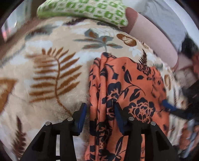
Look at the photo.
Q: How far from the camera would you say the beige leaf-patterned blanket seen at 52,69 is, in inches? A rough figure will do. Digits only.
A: 5
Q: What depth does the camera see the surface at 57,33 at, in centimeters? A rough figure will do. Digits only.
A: 19
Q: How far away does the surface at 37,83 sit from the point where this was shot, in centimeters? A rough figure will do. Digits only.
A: 11
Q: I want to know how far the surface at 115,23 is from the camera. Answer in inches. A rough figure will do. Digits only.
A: 12
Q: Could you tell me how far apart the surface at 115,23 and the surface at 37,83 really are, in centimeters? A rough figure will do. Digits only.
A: 43
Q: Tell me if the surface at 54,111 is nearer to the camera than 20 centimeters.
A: Yes
